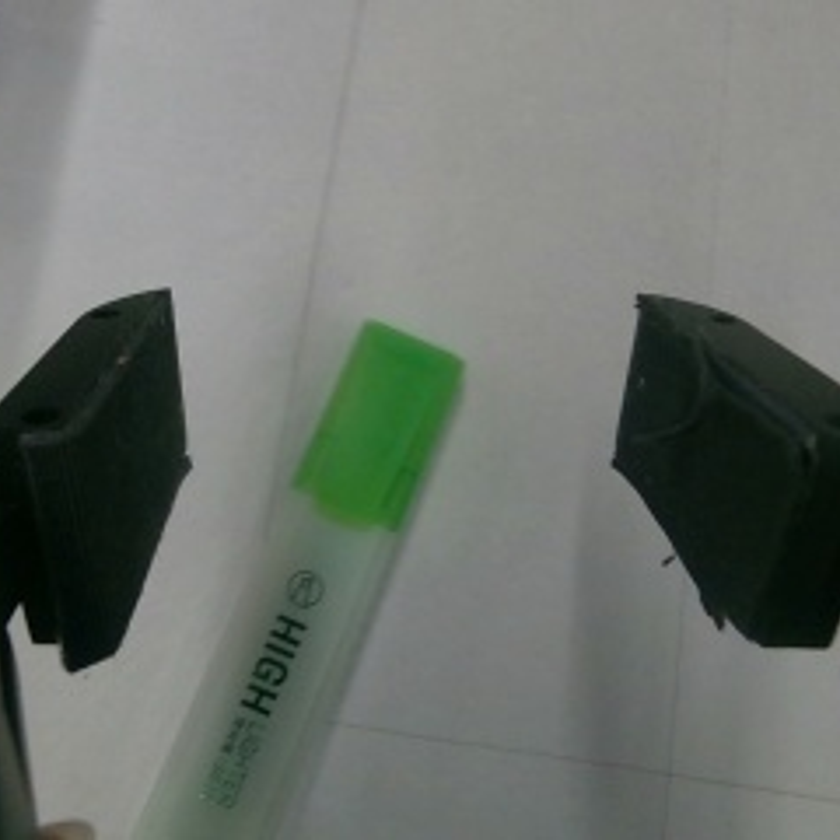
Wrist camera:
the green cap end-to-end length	4.1 cm
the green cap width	2.3 cm
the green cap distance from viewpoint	15.7 cm
